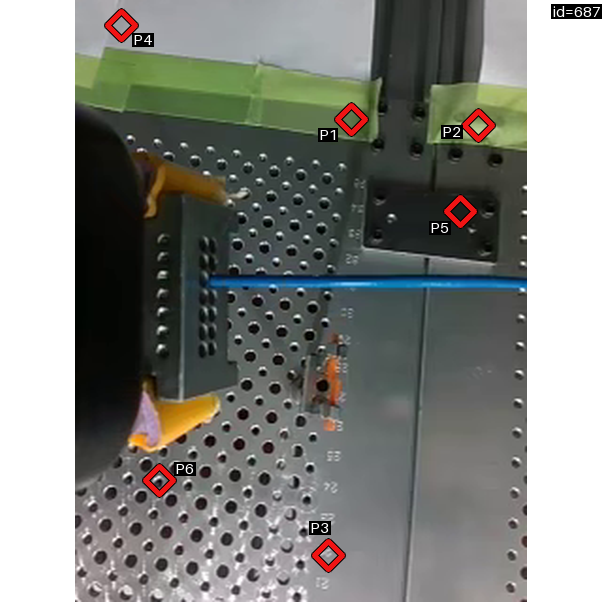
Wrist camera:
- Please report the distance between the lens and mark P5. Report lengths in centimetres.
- roughly 42.5 centimetres
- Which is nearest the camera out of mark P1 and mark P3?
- mark P3
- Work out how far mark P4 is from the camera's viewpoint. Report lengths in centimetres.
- roughly 44.0 centimetres
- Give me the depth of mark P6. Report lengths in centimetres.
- roughly 38.3 centimetres
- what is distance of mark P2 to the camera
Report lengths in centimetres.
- roughly 43.8 centimetres
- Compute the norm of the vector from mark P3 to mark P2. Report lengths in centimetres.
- roughly 33.1 centimetres
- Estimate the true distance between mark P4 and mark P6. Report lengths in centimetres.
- roughly 34.6 centimetres
